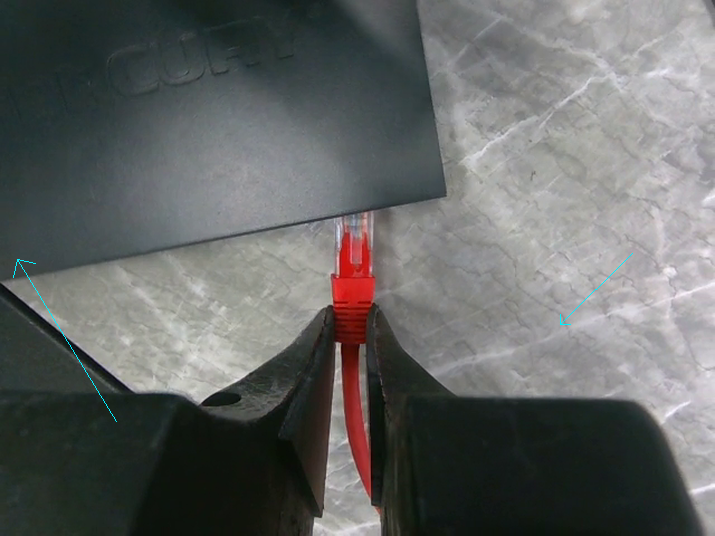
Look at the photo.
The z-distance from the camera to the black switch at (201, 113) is 12 centimeters.
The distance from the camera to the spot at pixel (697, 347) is 15 centimeters.
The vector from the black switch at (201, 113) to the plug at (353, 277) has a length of 7 centimeters.
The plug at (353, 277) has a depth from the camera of 14 centimeters.
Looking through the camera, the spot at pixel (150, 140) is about 12 centimeters away.
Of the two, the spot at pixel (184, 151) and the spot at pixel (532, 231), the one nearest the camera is the spot at pixel (184, 151).
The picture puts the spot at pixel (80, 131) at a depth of 12 centimeters.
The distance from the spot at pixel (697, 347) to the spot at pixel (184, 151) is 18 centimeters.
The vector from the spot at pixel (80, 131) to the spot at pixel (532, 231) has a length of 14 centimeters.
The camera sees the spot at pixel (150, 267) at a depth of 16 centimeters.
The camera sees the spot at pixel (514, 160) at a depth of 14 centimeters.
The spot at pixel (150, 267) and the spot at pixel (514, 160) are 13 centimeters apart.
